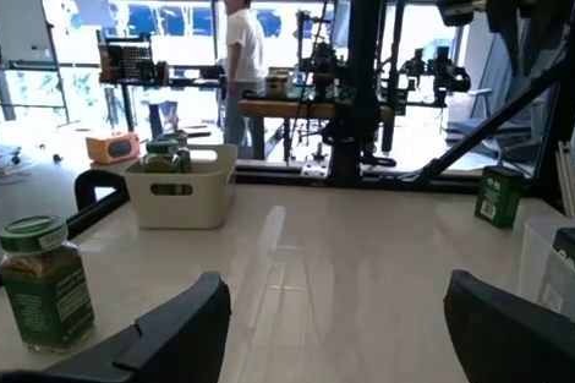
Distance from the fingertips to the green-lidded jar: 11.5 inches.
